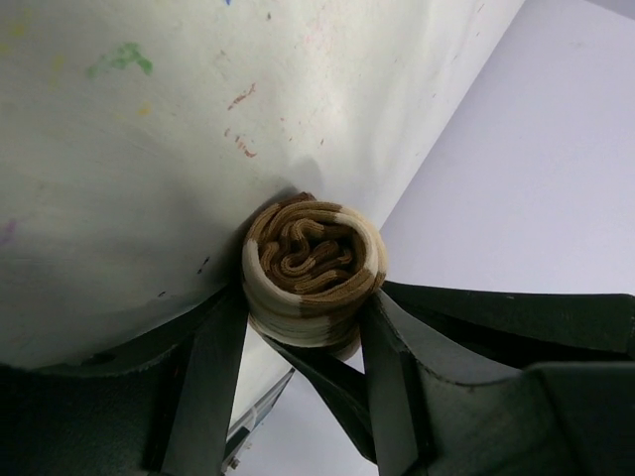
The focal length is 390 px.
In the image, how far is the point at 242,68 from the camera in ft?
0.255

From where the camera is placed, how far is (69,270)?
0.221ft

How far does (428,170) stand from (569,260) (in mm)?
238

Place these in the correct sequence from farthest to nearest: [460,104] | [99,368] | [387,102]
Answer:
[460,104]
[387,102]
[99,368]

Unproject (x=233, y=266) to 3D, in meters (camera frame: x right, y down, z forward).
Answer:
(-0.029, 0.009, 0.135)

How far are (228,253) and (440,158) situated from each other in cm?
53.6

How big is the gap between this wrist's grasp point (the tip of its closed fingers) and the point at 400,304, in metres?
0.039

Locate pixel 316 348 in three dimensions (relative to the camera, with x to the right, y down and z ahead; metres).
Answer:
(0.000, 0.041, 0.146)

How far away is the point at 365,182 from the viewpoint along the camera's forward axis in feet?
0.861

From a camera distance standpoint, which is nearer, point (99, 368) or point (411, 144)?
point (99, 368)

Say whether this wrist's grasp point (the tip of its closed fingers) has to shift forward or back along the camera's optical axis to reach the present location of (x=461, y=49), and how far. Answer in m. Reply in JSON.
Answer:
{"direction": "forward", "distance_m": 0.152}

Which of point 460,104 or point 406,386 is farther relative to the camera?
point 460,104

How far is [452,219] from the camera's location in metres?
0.586

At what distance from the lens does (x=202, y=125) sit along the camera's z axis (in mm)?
77

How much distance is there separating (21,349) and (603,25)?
0.768 meters

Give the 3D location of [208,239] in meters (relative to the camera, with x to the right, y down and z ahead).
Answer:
(-0.030, 0.000, 0.107)

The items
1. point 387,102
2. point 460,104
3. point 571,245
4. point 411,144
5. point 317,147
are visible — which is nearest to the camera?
point 317,147

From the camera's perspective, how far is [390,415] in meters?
0.084

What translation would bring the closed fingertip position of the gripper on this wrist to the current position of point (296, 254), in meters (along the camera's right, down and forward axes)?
(-0.001, -0.013, -0.022)

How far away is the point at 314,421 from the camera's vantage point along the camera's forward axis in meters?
0.612

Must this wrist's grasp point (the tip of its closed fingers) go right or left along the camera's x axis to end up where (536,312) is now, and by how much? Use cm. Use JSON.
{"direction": "right", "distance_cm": 8.0}

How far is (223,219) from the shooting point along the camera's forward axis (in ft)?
0.355

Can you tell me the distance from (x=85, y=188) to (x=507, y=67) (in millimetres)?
673

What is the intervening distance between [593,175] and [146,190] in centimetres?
64.8

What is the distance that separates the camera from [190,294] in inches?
4.62

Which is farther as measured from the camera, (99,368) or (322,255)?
(322,255)

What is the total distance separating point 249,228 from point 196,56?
6.9cm
